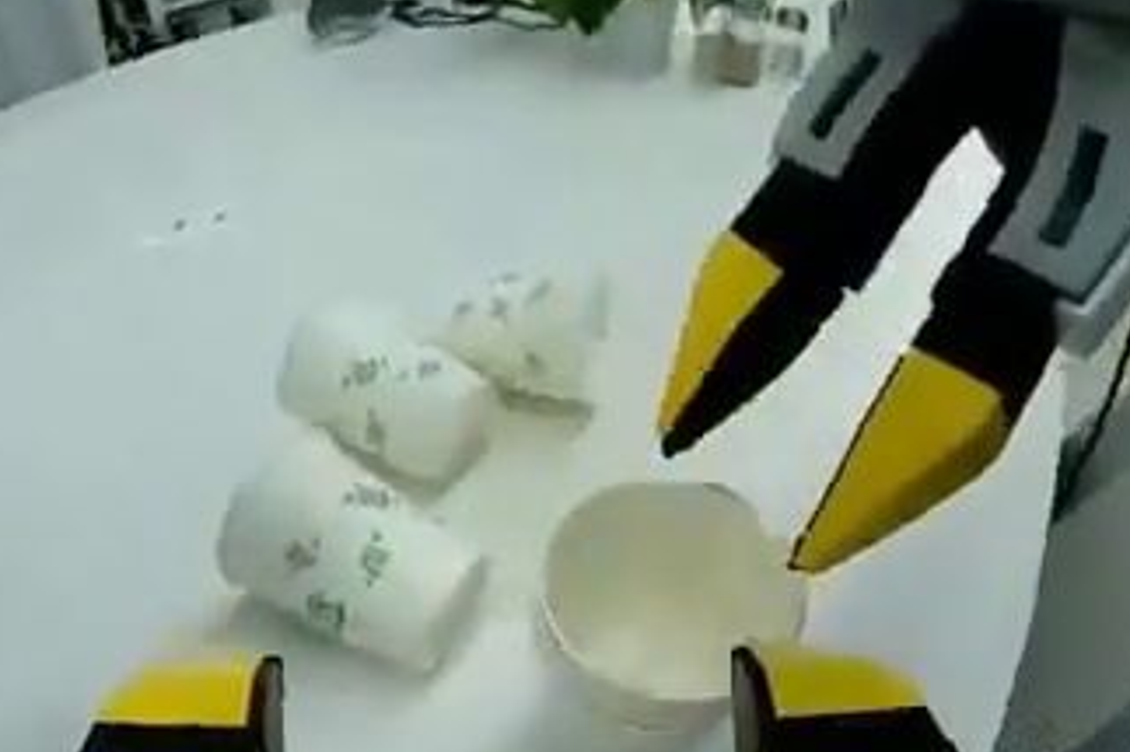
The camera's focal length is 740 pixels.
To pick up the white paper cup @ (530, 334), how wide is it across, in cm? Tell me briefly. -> The physical width of the white paper cup @ (530, 334) comes out to 7.9 cm.
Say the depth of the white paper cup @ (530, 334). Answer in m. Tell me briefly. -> The z-distance from the camera to the white paper cup @ (530, 334) is 0.353 m.
